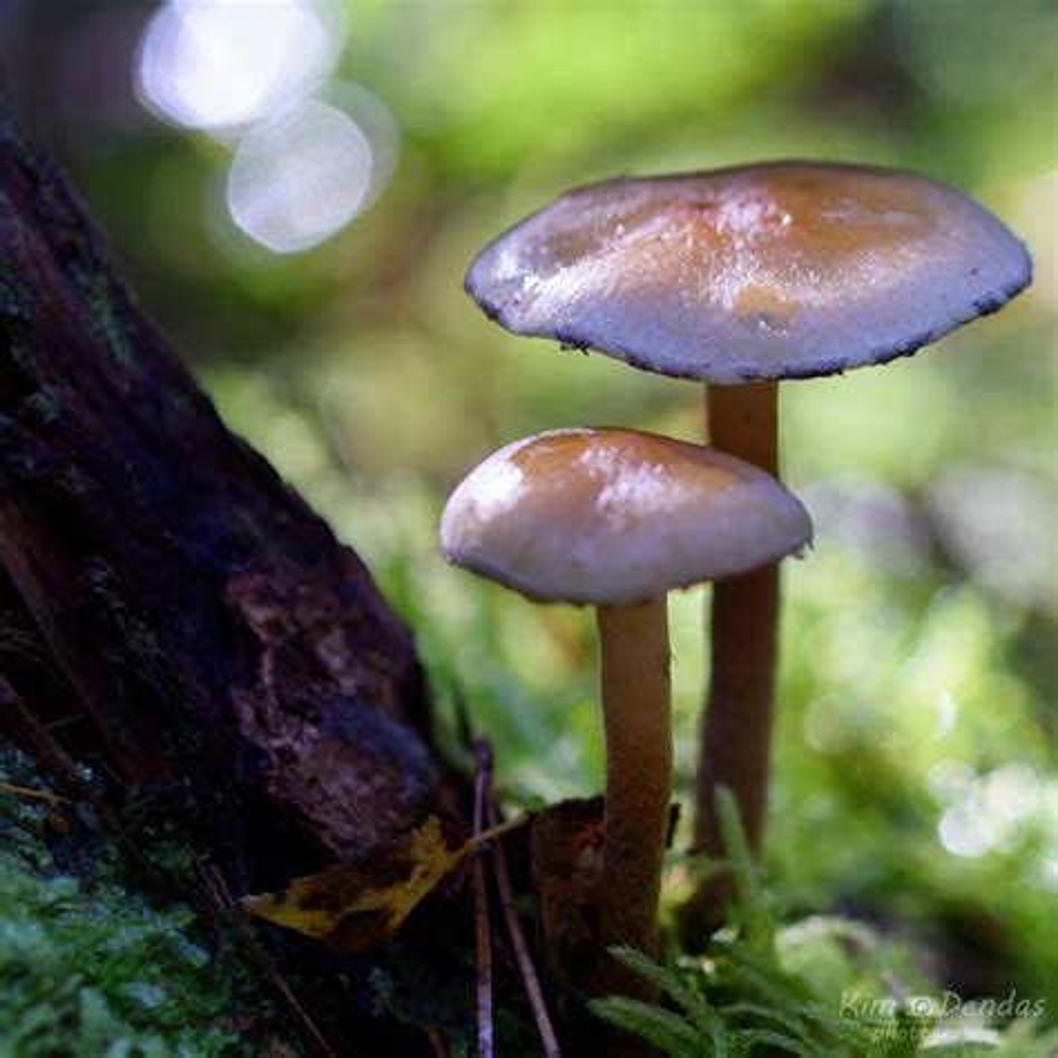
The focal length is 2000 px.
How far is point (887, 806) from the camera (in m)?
0.275
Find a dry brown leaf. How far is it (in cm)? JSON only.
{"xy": [369, 889], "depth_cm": 17.2}
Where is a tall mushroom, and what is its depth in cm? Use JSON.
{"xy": [748, 335], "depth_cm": 16.3}
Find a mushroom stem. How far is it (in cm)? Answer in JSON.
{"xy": [739, 655], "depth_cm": 20.4}
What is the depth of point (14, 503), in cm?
17.1
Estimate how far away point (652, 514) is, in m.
0.151
